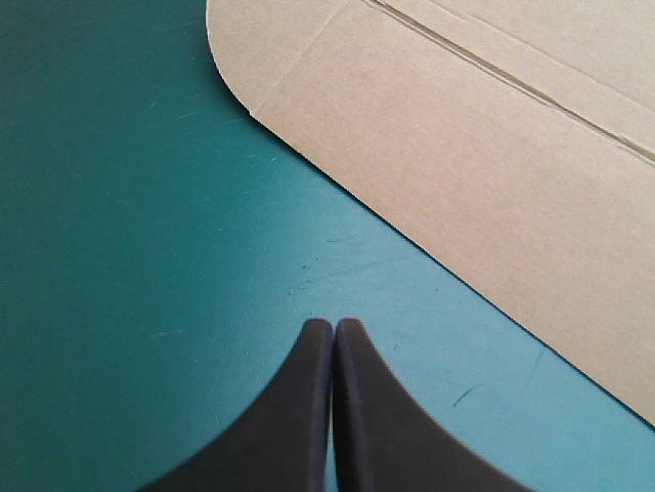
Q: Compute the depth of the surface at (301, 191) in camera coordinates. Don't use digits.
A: twenty-eight centimetres
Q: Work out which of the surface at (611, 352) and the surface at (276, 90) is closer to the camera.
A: the surface at (611, 352)
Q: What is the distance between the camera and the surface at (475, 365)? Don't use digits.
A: twenty-three centimetres
